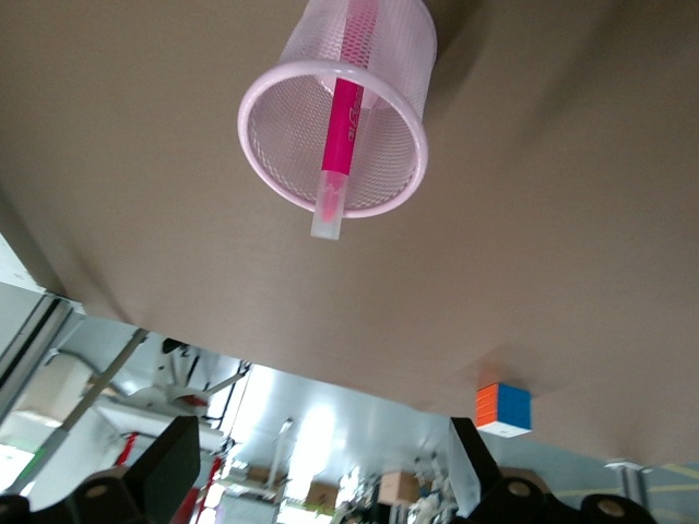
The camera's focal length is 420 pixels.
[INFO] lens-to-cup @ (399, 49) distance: 18 centimeters.
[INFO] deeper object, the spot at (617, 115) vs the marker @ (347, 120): The spot at (617, 115).
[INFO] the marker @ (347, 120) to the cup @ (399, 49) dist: 4 centimeters.
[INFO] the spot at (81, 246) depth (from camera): 52 centimeters.
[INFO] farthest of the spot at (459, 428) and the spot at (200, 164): The spot at (200, 164).
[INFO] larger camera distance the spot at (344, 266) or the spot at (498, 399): The spot at (498, 399).
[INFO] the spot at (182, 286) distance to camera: 56 centimeters.
